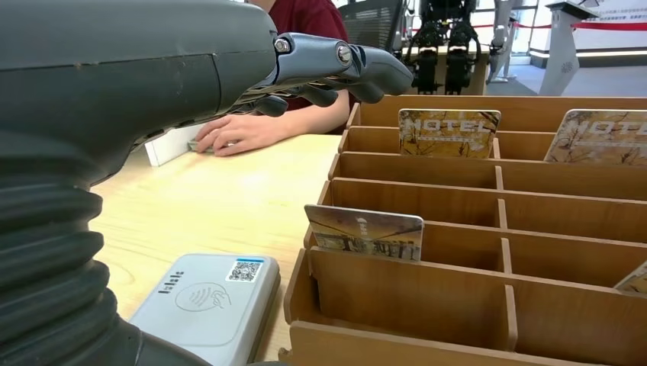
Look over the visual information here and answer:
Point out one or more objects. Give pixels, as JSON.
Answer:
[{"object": "card box", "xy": [426, 300]}, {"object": "grey-white card reader", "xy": [207, 302]}]

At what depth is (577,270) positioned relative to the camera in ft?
0.49
